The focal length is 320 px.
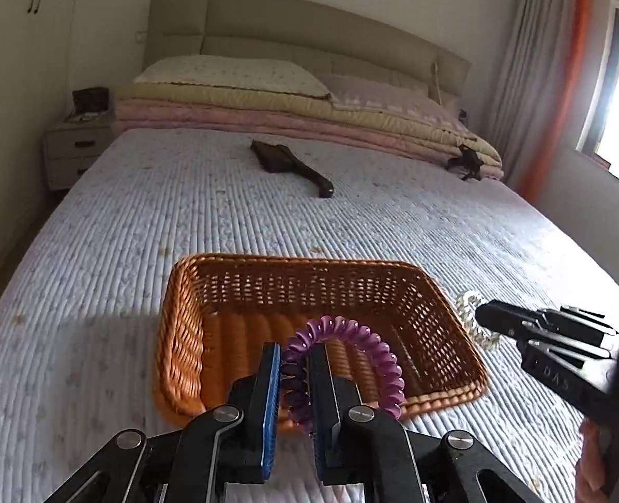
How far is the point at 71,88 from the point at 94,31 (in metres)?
0.348

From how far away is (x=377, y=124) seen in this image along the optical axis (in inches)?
45.55

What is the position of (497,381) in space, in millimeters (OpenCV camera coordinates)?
(242, 161, 332)

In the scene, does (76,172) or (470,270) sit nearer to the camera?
(470,270)

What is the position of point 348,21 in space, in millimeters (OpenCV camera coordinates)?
(219, -1229, 1377)

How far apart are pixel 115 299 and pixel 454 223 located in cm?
73.0

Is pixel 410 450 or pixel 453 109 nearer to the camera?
pixel 410 450

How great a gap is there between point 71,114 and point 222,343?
1.755 meters

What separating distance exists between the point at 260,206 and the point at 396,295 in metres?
0.301

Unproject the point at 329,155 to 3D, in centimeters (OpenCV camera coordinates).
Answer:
(6.4, -29.6, 95.9)

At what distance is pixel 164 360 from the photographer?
20.6 cm

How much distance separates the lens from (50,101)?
3.553 feet

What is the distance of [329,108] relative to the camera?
42.38 inches

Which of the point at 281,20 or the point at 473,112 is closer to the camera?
the point at 281,20

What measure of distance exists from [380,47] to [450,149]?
2.437 ft

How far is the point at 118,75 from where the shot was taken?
4.328ft

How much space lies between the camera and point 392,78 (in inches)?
62.97

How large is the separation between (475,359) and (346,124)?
1.026 metres

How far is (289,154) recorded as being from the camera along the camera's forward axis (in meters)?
0.802

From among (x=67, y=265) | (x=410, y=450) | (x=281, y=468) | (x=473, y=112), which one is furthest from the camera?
(x=473, y=112)

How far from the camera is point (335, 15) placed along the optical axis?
1.340 metres

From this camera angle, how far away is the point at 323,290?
0.355m

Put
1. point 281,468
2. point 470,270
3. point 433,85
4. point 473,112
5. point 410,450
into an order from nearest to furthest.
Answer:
point 410,450, point 281,468, point 470,270, point 433,85, point 473,112
